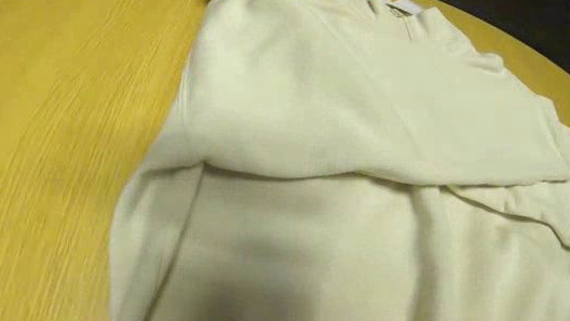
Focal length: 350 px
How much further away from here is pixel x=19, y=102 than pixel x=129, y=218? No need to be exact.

about 49 mm

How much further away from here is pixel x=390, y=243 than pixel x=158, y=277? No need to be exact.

about 44 mm

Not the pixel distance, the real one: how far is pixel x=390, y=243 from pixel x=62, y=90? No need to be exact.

about 269 mm

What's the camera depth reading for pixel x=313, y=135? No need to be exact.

about 215 mm

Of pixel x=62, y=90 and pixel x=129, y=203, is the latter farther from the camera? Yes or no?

no

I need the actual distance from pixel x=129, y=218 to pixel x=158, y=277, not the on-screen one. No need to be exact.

about 40 mm

